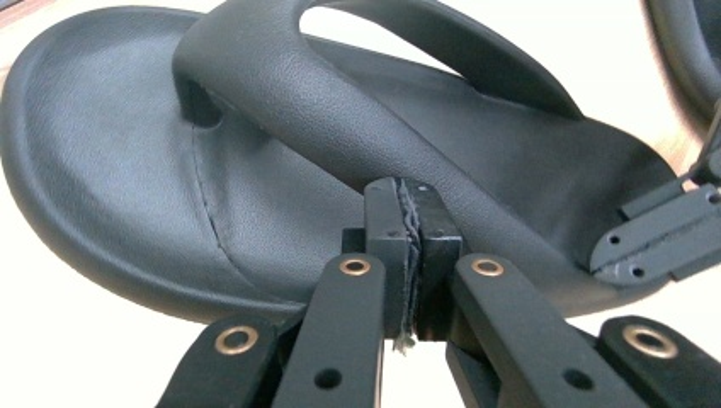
real distance pixel (150, 184) to pixel (2, 119):
0.036m
estimated 3D distance, pixel (645, 140) to pixel (335, 39):
0.196m
pixel (2, 119) observed depth:
0.094m
pixel (12, 143) z distance from camera:
0.092m
pixel (150, 184) camera range:
0.109m
range delta pixel (645, 140) minus pixel (335, 39):
0.046m
measured distance pixel (449, 192) to pixel (12, 143):
0.113m
pixel (449, 192) camera distance:
0.102m
